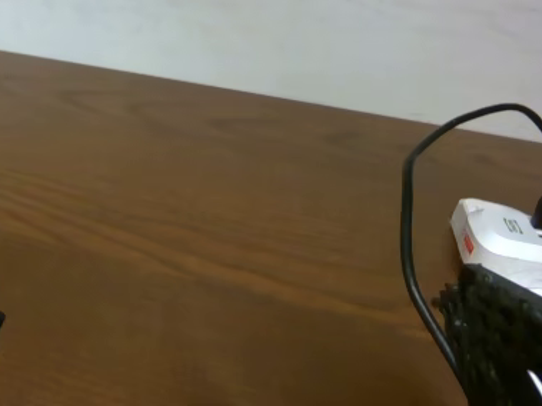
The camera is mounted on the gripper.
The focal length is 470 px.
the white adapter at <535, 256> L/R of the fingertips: right
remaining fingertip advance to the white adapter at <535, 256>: 7.1in
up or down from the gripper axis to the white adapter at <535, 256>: down
